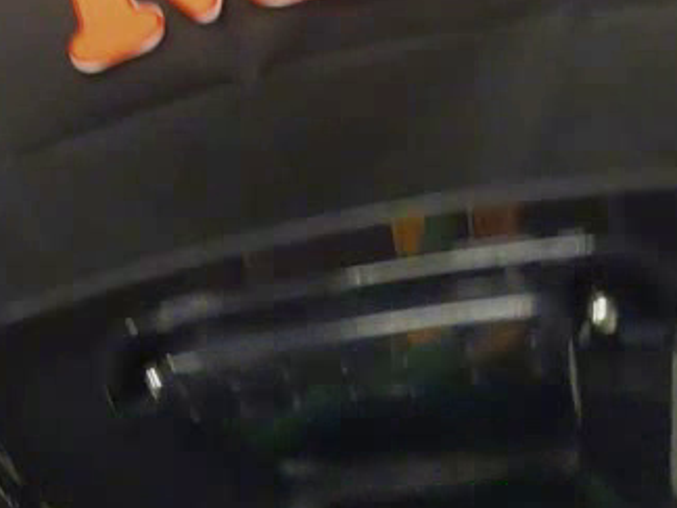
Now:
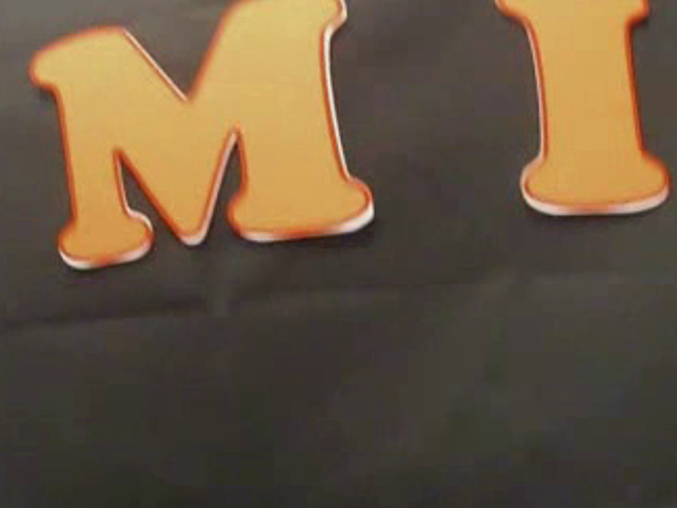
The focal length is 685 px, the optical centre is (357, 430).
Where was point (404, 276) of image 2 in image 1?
[447, 18]
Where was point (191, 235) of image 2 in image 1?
[205, 12]
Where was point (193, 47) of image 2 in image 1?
out of view
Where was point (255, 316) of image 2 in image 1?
[291, 79]
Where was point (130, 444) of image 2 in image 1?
[180, 248]
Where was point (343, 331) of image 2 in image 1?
[390, 86]
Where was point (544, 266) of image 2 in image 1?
out of view
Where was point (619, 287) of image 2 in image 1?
out of view
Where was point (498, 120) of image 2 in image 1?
out of view
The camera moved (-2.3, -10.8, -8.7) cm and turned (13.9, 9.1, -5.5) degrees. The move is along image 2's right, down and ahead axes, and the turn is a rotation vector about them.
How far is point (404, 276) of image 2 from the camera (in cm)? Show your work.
Match in image 1: (447, 18)
Lens distortion: too large to triangulate
Depth by eye: about 72.9 cm
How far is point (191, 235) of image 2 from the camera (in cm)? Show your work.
Match in image 1: (205, 12)
Lens distortion: too large to triangulate
Depth by eye: about 73.0 cm
